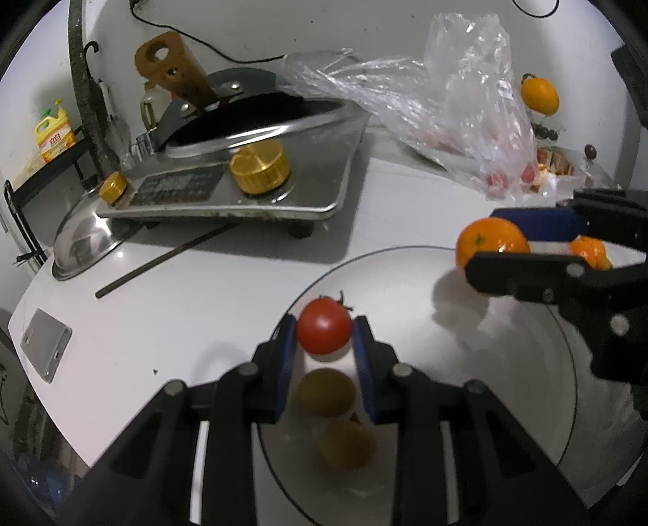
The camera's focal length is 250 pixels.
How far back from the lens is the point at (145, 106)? 43.4 cm
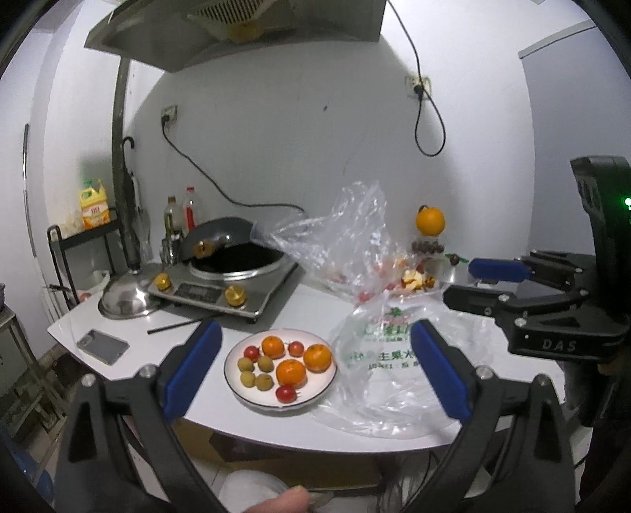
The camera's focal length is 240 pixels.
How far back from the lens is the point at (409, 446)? 21.7 cm
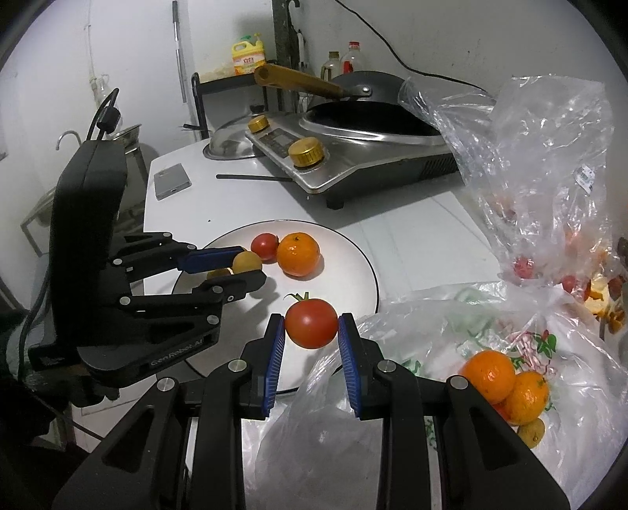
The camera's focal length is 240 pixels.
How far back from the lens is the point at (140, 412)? 4.8 cm
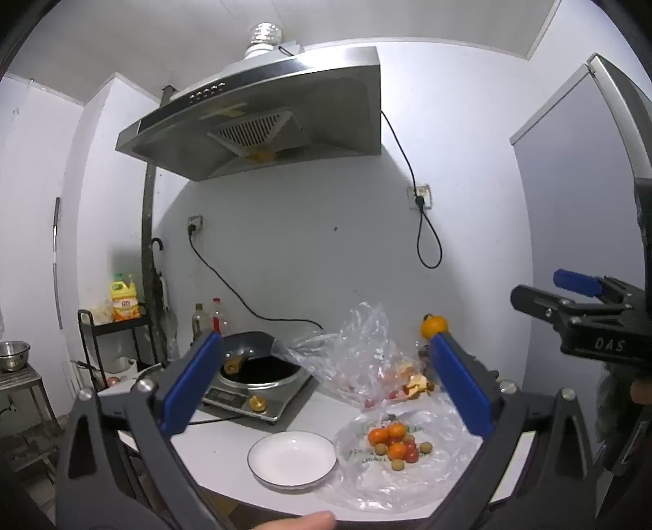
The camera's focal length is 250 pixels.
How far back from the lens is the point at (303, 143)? 91.2 cm
